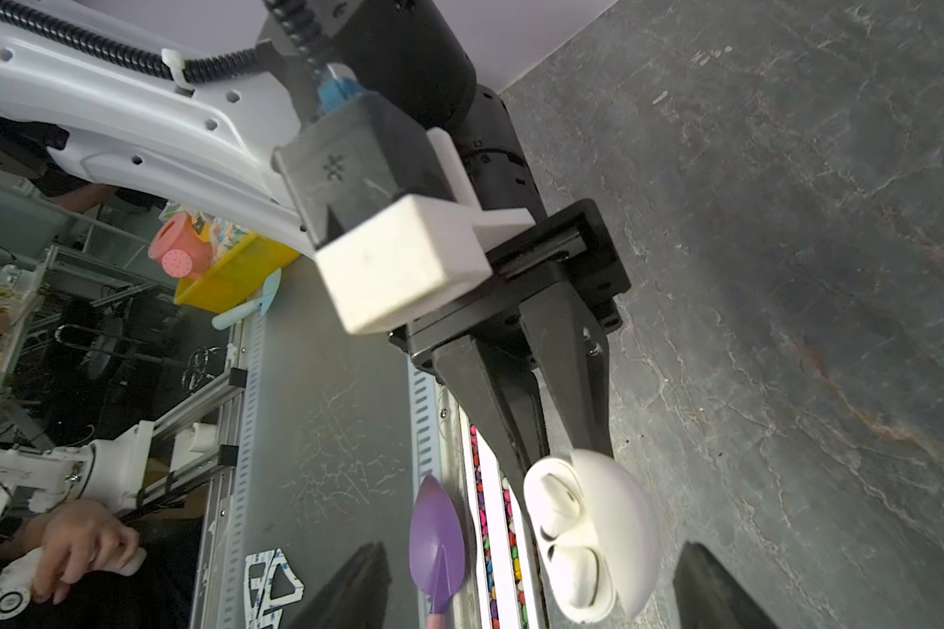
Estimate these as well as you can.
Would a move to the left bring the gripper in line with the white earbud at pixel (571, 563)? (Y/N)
N
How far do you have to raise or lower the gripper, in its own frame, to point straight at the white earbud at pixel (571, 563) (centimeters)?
3.6 cm down
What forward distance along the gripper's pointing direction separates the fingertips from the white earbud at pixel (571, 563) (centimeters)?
approx. 2.7 cm
